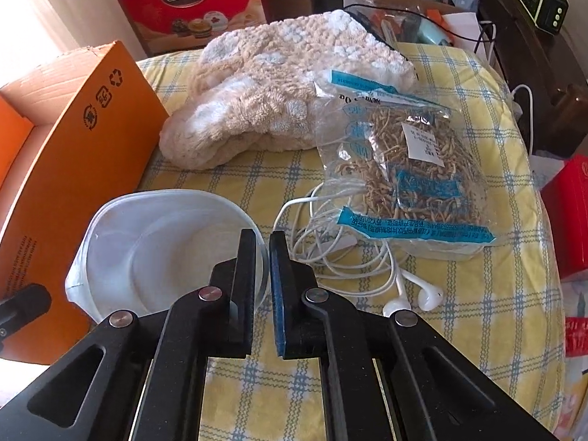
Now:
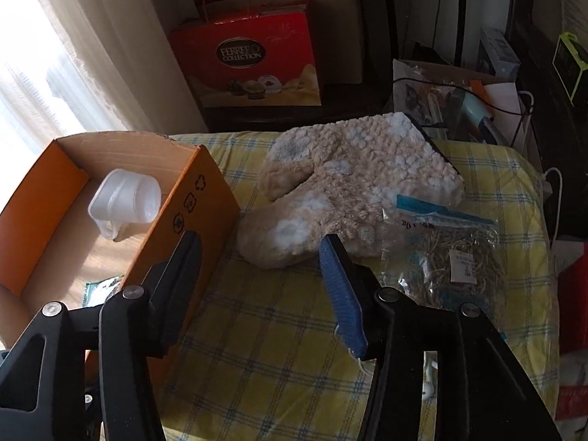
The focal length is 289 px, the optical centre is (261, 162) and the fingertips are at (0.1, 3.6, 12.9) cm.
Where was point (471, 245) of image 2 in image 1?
[431, 125]
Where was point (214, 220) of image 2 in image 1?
[135, 119]
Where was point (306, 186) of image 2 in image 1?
[232, 76]
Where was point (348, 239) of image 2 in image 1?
[274, 113]
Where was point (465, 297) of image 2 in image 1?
[430, 181]
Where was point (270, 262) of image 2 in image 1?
[192, 154]
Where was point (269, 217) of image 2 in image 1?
[190, 107]
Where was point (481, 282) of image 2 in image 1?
[450, 166]
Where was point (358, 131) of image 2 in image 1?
[293, 28]
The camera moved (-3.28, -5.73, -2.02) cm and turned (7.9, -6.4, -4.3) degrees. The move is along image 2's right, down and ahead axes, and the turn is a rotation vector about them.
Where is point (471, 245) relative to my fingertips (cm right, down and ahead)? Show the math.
Match in image 1: (431, 125)
Lens distortion: too large to triangulate
Estimated depth ≈ 17.2 cm
Right of the camera ≈ 16.2 cm
Down from the camera ≈ 6.4 cm
From the fingertips = (right, down, depth) − fingertips = (16.2, 6.4, 17.2) − (0.1, 3.6, 12.9) = (16.1, 2.8, 4.3) cm
Is that point where the fingertips would close? no
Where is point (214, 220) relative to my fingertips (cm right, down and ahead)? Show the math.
Match in image 1: (135, 119)
Lens distortion: small
Corrected for the turn = (135, 119) rotated by (-7.9, 6.4, 4.3) degrees = (175, 152)
Disparity in y = 152 − 220 = -68 px
Pixels from centre = 152 − 162 = -10 px
Depth = (focal length × move down − pixels from centre × move ahead) ÷ disparity = (289 × (-5.73) − (-10) × (-2.02)) ÷ (-68) = (-1655.97 − 20.2) ÷ (-68) = -1676.17 ÷ (-68) = 24.6 cm
Right of the camera ≈ -4.1 cm
Down from the camera ≈ 5.1 cm
From the fingertips = (right, down, depth) − fingertips = (-4.1, 5.1, 24.6) − (0.1, 3.6, 12.9) = (-4.2, 1.5, 11.7) cm
Is that point where the fingertips would close? no
